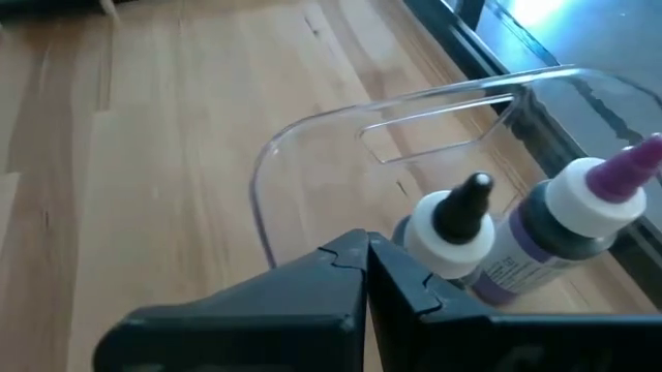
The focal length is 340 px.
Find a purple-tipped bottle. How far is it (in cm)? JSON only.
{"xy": [560, 228], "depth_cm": 12.4}
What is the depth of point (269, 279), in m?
0.066
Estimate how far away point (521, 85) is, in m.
0.273
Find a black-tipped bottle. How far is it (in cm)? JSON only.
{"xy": [449, 226], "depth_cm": 12.7}
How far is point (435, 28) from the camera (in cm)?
33.7
